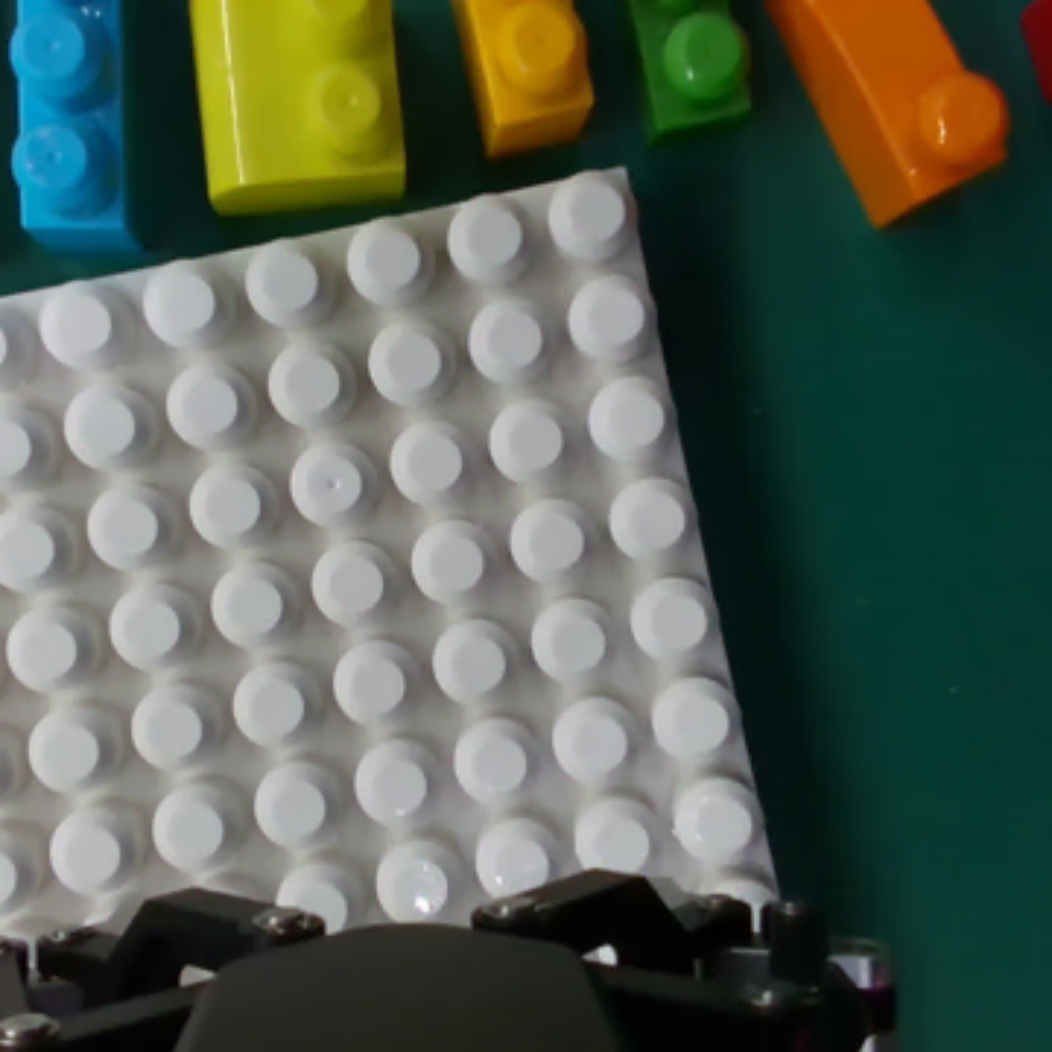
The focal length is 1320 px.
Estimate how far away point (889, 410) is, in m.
0.45
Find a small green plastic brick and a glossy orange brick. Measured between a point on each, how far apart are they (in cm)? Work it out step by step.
Small green plastic brick: at (696, 62), depth ≈ 41.1 cm
Glossy orange brick: at (916, 118), depth ≈ 40.3 cm
Offset in the image plane ≈ 6.8 cm
Depth offset = 41.1 − 40.3 = 0.8 cm
Total distance = √(offset in the image plane² + depth offset²) = √(6.8² + 0.8²) = 6.8 cm
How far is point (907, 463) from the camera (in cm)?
45.1
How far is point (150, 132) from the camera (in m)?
0.45
